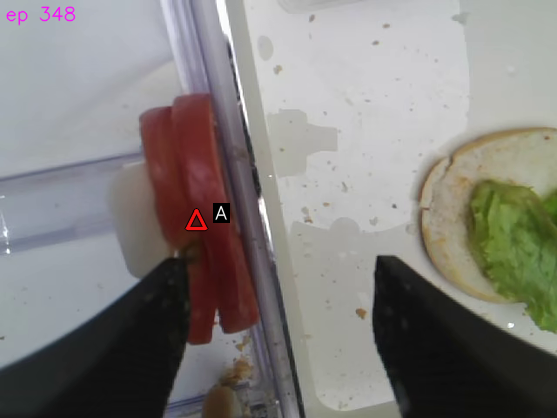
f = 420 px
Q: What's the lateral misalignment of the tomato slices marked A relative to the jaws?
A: Around 0.029 m to the left.
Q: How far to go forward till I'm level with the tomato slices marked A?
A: It's 0.027 m.
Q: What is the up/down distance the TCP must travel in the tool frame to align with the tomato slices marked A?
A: That's 0.009 m up, gripper frame.
